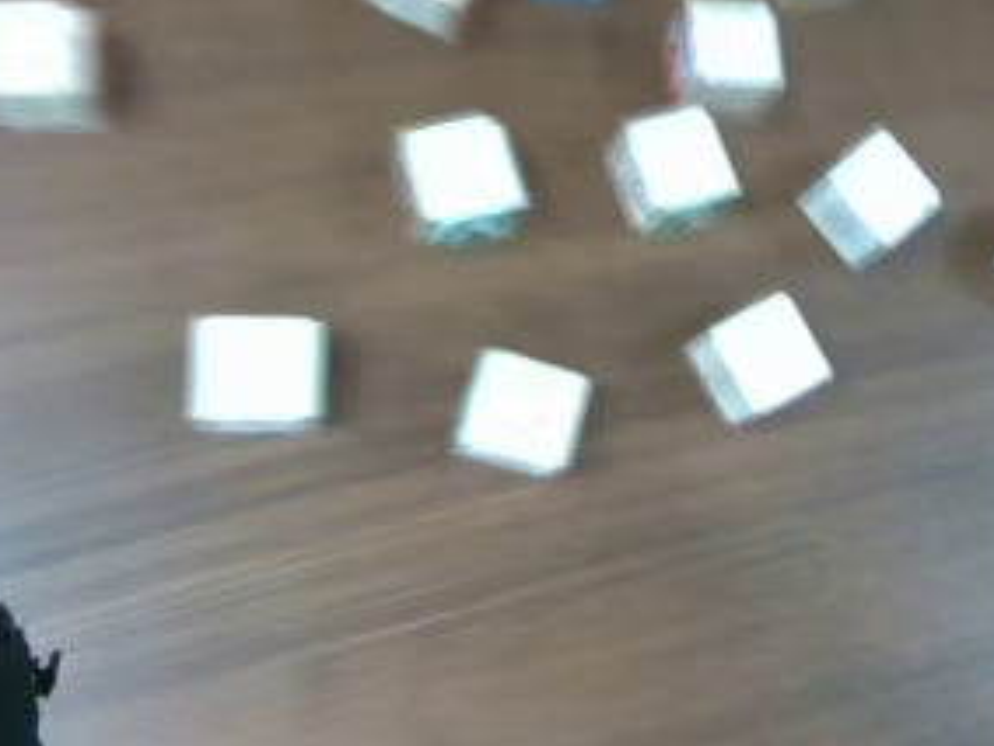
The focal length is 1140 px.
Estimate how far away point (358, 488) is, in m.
0.362
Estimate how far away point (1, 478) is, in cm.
34.2
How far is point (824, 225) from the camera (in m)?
0.416
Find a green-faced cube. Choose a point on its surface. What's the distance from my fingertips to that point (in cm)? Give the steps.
Where the fingertips would meet: at (578, 665), depth ≈ 9.5 cm
Green-faced cube: at (456, 152), depth ≈ 37.1 cm
Forward = object depth − fingertip depth = 37.1 − 9.5 = 27.6 cm
Right of the fingertips ≈ -4.2 cm
Down from the fingertips ≈ -7.0 cm
Straight-line distance = √(forward² + right² + down²) = √(27.6² + (-4.2)² + (-7.0)²) = 28.8 cm
